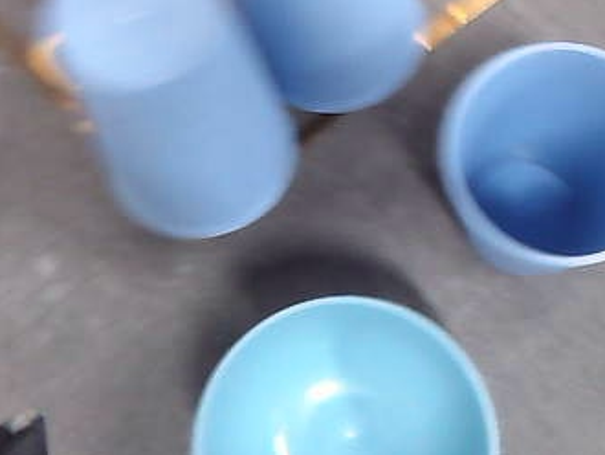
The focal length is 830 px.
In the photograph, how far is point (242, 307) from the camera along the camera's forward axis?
0.40m

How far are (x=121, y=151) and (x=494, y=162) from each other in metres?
0.18

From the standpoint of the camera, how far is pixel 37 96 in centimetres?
44.0

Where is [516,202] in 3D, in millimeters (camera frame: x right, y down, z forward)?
(103, -12, 394)

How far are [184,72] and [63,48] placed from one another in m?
0.04

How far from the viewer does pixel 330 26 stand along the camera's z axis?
1.053 feet

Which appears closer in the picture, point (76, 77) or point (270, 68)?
point (76, 77)

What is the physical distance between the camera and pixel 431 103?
0.42 m

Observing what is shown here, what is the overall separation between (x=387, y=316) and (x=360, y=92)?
3.88 inches

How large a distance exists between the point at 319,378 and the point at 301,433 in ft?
0.09

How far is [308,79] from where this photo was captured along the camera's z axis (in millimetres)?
349

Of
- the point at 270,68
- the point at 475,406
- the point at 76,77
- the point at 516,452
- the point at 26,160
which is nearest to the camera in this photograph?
the point at 76,77

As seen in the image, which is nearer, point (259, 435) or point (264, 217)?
point (259, 435)

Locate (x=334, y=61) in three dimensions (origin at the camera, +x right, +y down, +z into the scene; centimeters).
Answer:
(1.3, -6.8, 34.0)

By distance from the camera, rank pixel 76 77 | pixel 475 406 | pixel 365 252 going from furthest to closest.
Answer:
pixel 365 252 → pixel 475 406 → pixel 76 77

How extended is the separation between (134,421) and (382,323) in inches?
5.21

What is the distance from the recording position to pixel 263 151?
1.123ft

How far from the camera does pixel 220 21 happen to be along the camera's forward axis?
279 mm

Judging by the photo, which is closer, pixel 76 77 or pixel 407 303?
pixel 76 77

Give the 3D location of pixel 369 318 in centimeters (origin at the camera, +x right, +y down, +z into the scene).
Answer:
(2.8, 3.8, 34.8)

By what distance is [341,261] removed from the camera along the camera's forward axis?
15.89 inches

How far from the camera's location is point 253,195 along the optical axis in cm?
35.3

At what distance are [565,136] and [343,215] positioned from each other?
0.11 metres
